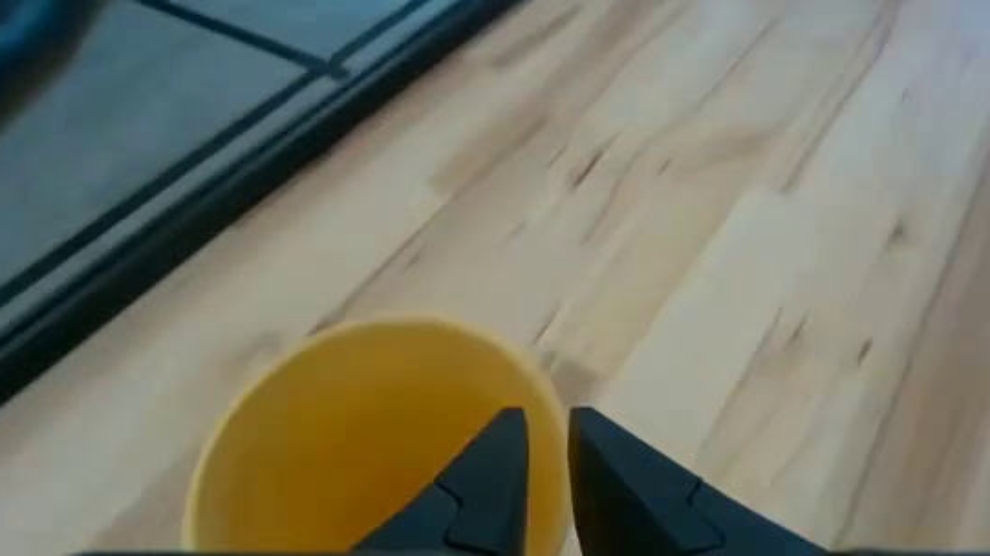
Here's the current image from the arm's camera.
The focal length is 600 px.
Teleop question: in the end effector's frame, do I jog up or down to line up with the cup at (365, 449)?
down

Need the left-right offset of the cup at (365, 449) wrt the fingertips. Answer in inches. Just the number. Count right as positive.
-2

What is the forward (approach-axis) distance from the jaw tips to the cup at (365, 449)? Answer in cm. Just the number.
4

